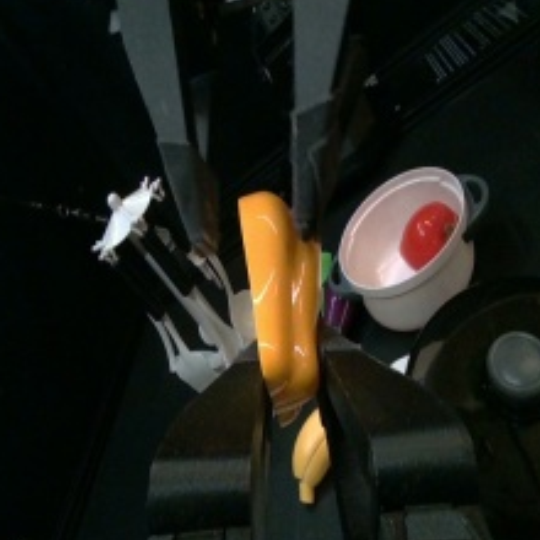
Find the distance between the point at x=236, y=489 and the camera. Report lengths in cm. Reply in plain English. It's roughly 6.9 cm from the lens.
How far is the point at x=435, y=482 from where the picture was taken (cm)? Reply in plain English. 6.9 cm or so.
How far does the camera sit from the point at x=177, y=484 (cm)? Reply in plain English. 7.0 cm, roughly.
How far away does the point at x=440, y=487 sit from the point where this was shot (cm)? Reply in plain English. The point at x=440, y=487 sits about 6.9 cm away.
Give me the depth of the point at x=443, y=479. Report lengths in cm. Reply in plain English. I'd estimate 6.9 cm.
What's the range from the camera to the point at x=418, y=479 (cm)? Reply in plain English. Around 6.9 cm.
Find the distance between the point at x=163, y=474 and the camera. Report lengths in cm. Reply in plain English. Its depth is about 7.1 cm.
